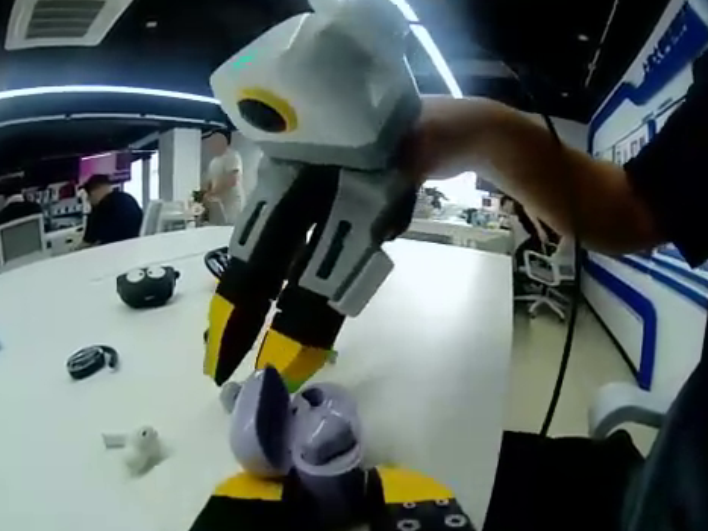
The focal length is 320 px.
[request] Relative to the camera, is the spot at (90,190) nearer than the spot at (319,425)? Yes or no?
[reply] No.
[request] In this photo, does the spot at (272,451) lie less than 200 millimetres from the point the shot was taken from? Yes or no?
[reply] Yes.
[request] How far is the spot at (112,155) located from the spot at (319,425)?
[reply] Around 3359 millimetres.
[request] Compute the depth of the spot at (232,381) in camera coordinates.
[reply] Around 175 millimetres.
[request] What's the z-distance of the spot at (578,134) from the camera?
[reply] Around 3568 millimetres.
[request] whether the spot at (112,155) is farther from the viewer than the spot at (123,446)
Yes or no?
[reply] Yes.
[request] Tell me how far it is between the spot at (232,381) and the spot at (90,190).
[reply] Around 2362 millimetres.
